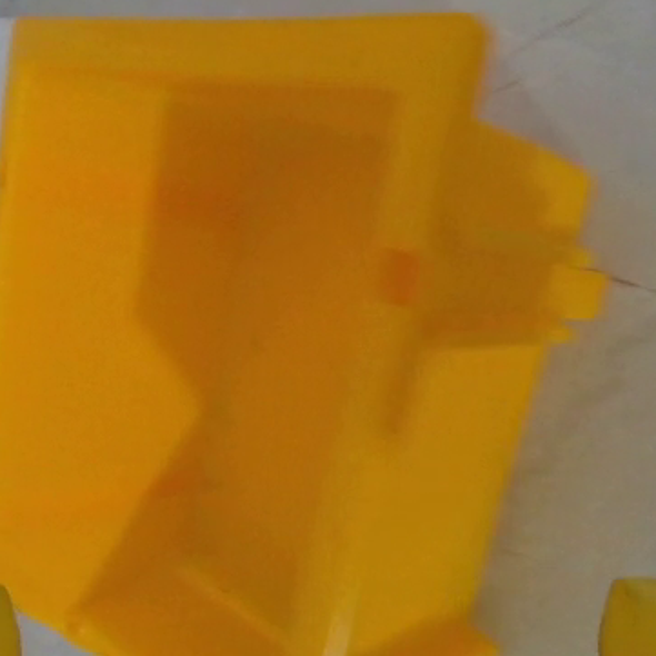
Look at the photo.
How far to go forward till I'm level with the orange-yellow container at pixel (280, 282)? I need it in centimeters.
12.7 cm.
